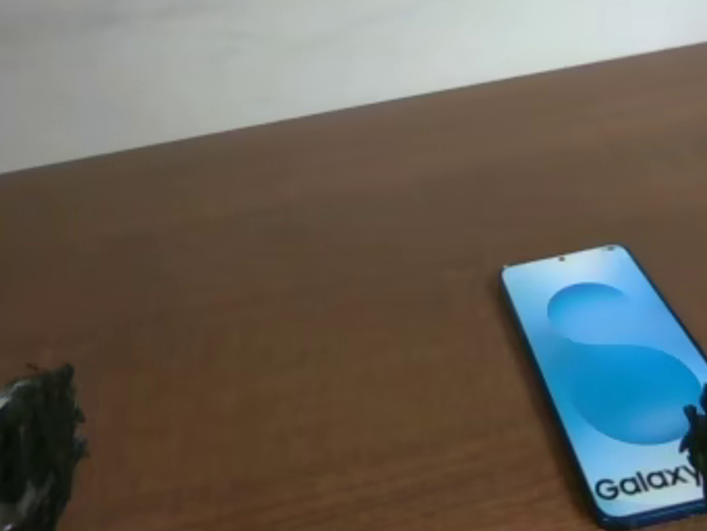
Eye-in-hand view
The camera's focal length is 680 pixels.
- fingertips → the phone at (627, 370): 0.243 m.
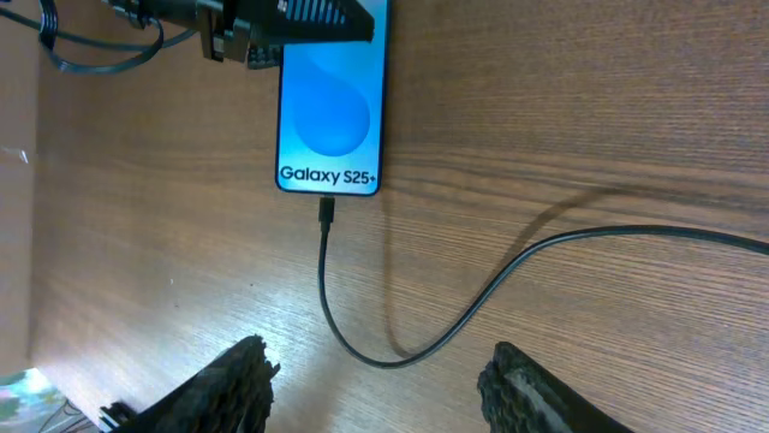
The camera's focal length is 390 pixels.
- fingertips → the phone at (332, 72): 0.239 m.
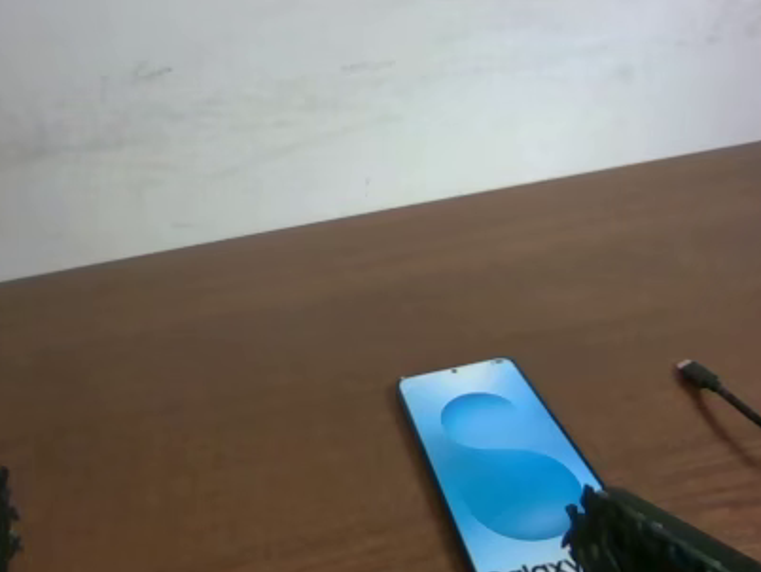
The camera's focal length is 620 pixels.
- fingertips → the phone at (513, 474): 0.242 m.
